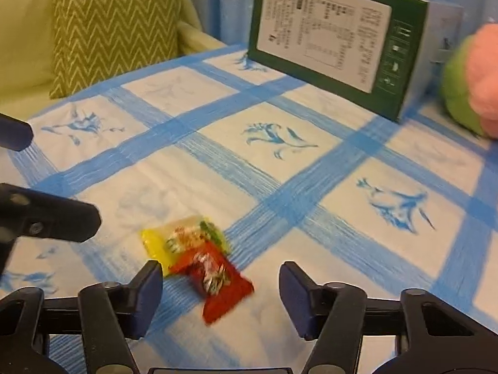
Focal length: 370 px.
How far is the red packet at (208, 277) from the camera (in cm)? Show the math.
Real size ≈ 3.6 cm
Edges: (187, 250), (232, 307)
Size in pixels = √((232 - 187)² + (307 - 250)²) = 73 px
Distance from the camera = focal length · real size / size in pixels = 370 · 3.6 / 73 = 18.2 cm
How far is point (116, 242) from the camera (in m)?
0.201
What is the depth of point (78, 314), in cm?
8.2
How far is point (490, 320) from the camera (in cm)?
15.7
